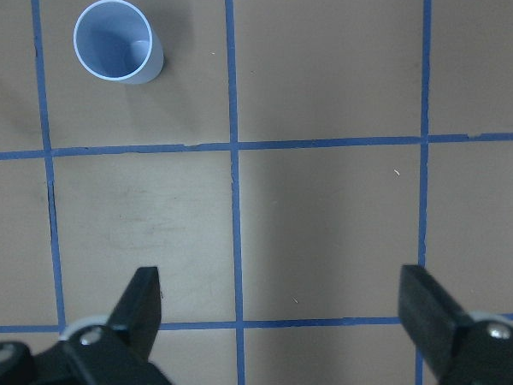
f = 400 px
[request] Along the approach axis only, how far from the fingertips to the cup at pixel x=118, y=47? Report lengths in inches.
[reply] About 14.0 inches along the axis.
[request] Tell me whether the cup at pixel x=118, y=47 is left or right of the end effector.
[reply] My answer: left.
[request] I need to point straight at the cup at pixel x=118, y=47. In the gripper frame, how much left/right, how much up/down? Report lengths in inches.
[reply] It's 7.0 inches to the left and 5.0 inches up in the gripper's frame.
